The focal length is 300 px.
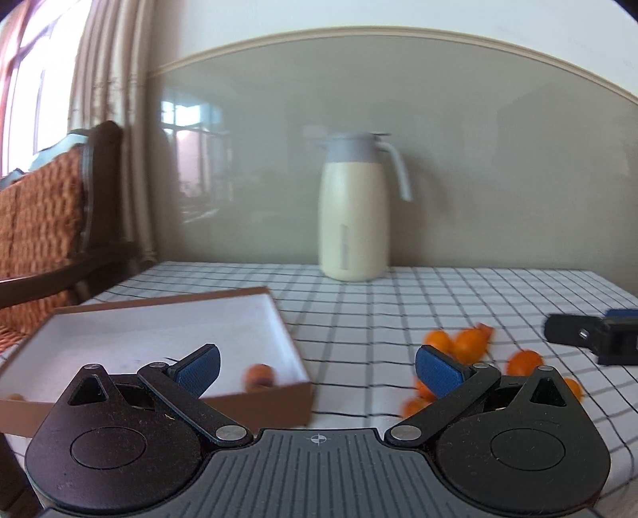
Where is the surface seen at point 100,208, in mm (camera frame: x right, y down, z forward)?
(-545, -168, 585)

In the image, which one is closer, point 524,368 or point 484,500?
point 484,500

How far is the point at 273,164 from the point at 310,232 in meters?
0.18

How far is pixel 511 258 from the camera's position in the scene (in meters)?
0.61

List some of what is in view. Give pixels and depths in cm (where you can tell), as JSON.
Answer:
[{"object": "wooden sofa", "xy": [43, 223]}, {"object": "cream thermos jug", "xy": [355, 210], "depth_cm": 50.5}]

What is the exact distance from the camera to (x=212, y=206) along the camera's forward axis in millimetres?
693

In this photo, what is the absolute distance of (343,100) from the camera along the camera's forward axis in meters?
0.57

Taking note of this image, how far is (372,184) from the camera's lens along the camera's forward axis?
19.71 inches

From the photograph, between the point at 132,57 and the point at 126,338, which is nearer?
the point at 126,338

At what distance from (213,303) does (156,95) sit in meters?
0.67

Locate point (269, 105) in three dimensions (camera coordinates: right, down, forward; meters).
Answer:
(-0.114, -0.394, 0.602)

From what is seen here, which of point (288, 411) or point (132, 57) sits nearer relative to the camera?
point (288, 411)

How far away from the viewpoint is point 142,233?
0.70 meters

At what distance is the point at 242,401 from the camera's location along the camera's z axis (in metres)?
0.19

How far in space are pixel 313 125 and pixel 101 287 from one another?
0.62 m

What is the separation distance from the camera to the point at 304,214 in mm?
663

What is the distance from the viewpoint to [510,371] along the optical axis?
0.743 feet

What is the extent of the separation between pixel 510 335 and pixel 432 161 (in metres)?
0.41
